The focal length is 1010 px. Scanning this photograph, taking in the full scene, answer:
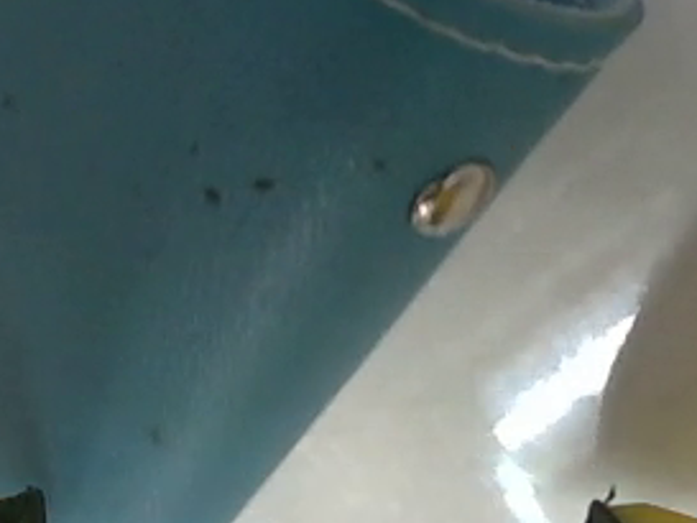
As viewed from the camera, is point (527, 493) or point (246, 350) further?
point (527, 493)

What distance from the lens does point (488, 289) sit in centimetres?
8.9

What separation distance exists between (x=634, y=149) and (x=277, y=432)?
3.9cm

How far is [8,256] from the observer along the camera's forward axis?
0.08 m

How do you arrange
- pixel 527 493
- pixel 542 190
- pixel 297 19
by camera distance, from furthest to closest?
pixel 527 493 > pixel 542 190 > pixel 297 19

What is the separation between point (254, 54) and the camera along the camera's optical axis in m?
0.06

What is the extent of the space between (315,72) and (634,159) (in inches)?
1.14

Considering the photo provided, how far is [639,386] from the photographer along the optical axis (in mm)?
91

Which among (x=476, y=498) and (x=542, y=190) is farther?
(x=476, y=498)

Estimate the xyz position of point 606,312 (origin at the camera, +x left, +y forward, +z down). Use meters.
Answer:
(-0.022, 0.087, 0.004)

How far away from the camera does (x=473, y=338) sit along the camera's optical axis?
9.3 cm

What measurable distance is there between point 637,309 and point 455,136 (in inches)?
1.17

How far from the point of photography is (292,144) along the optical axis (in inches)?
2.61

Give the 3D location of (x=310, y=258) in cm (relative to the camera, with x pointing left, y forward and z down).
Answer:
(0.3, 7.2, 0.0)

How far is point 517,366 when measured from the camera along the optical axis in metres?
0.09

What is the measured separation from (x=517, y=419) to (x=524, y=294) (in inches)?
0.59

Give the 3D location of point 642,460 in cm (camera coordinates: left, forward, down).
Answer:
(-2.7, 9.6, 1.8)

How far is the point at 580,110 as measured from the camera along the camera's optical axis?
0.08m

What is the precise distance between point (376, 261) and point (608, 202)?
0.02 metres

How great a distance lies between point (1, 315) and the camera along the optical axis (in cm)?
8.6

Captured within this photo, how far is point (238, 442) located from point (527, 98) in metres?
0.04

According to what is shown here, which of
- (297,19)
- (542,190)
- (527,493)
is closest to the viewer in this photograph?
(297,19)

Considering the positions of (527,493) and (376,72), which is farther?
(527,493)
